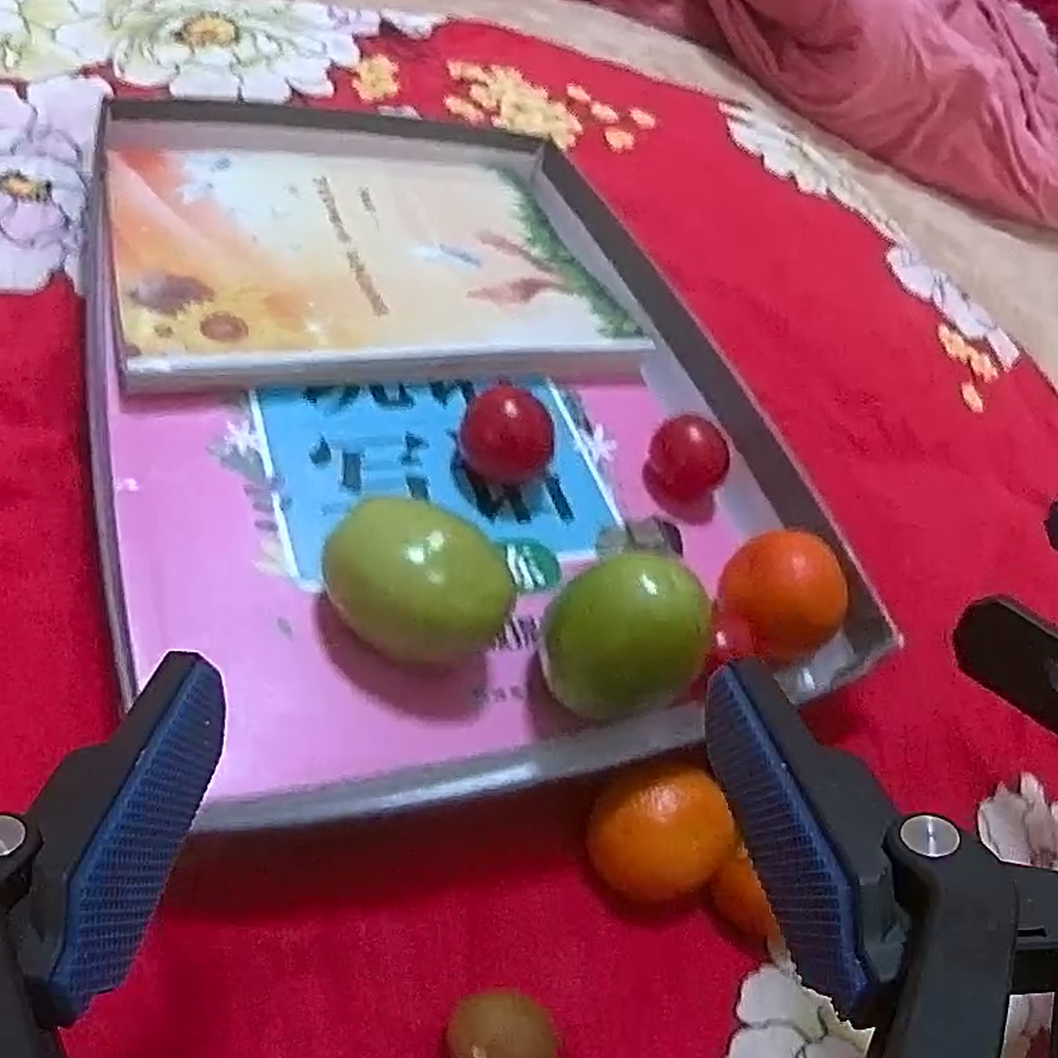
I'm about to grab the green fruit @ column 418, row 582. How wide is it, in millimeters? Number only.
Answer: 47
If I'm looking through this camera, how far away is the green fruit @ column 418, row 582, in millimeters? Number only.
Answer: 195
